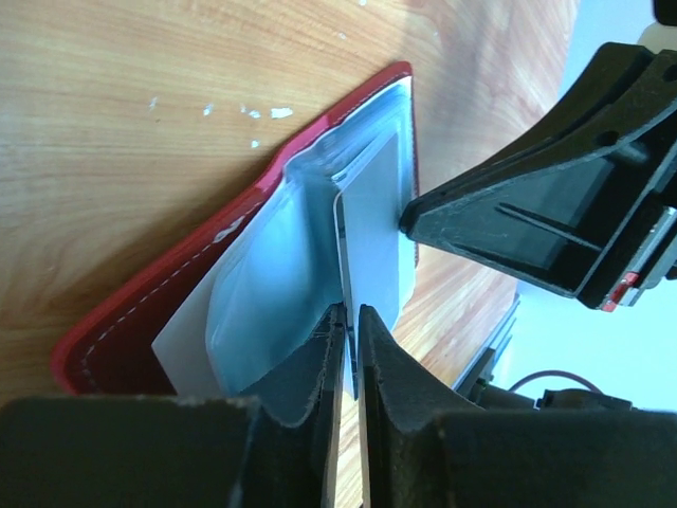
From the camera's point of view, is the spot at pixel (316,60) more than 9 cm away? Return a boolean.
=> True
How far is the spot at pixel (202,89) from me, looking through this camera?
=> About 10.2 cm
What distance separates the spot at pixel (202,89) from the spot at pixel (56,466)?
=> About 8.9 cm
Please compute the straight-line distance between the spot at pixel (94,52) and the spot at pixel (316,60).
=> About 6.9 cm
Judging from the image, how far is the spot at pixel (213,57) from the spot at pixel (541,167)?
=> About 12.4 cm
Next: the spot at pixel (56,466) or the spot at pixel (94,52), which is closer to the camera?
=> The spot at pixel (56,466)
Quick one: the spot at pixel (213,57) or the spot at pixel (535,223), which is farther out from the camera?
=> The spot at pixel (535,223)
